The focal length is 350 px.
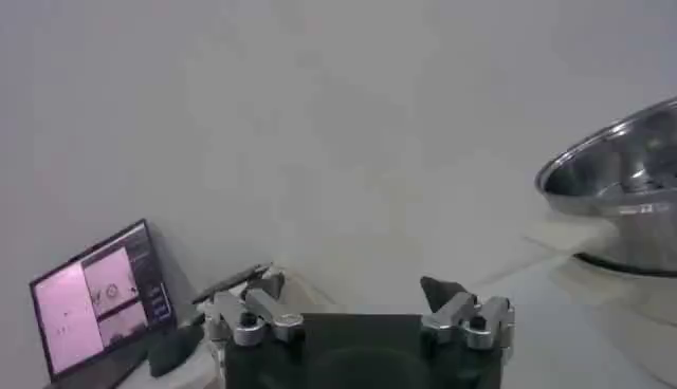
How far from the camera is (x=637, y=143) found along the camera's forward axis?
1.454ft

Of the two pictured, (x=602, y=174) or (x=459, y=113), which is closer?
(x=602, y=174)

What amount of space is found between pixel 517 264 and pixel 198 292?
0.701 m

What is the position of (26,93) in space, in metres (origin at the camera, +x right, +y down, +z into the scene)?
(-0.692, -0.227, 0.776)

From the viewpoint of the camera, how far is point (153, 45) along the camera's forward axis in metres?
0.708

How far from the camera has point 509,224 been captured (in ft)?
2.210

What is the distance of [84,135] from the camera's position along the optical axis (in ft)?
2.558

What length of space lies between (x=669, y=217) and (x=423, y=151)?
43.3 cm

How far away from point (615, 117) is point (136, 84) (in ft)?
3.030

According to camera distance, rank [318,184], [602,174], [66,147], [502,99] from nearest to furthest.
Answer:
[602,174], [502,99], [318,184], [66,147]

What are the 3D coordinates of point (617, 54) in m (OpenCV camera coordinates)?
(0.473, -0.237, 0.583)

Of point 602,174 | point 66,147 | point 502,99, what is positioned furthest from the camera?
point 66,147

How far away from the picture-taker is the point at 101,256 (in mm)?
798

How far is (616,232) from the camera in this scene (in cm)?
29.0

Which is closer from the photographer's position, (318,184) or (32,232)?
(318,184)

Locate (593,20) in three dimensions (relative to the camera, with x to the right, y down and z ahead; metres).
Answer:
(0.430, -0.291, 0.578)

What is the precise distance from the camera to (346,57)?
2.148 ft

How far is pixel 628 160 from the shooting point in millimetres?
442

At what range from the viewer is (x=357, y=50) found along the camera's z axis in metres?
0.649

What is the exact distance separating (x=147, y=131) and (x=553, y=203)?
2.499 feet

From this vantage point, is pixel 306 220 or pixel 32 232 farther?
pixel 32 232

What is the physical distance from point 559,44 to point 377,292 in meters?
0.573

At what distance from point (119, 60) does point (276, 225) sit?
1.571 feet
